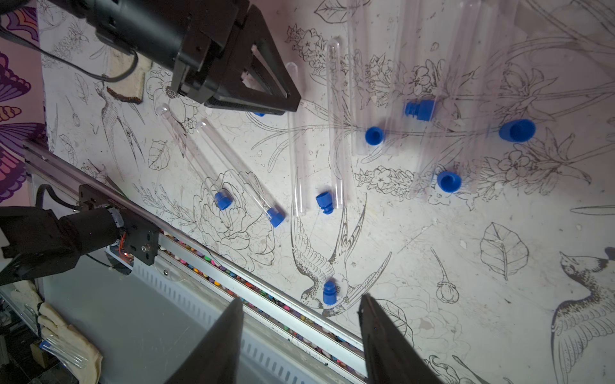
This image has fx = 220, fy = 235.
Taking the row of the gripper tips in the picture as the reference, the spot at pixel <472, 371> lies below it.
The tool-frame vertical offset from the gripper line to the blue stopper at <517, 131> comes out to 5.3 centimeters up.
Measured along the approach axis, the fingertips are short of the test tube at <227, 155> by 20.2 centimeters.
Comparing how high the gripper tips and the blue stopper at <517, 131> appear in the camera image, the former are lower.
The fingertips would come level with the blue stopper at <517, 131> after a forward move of 9.4 centimeters.
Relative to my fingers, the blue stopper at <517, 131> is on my right.
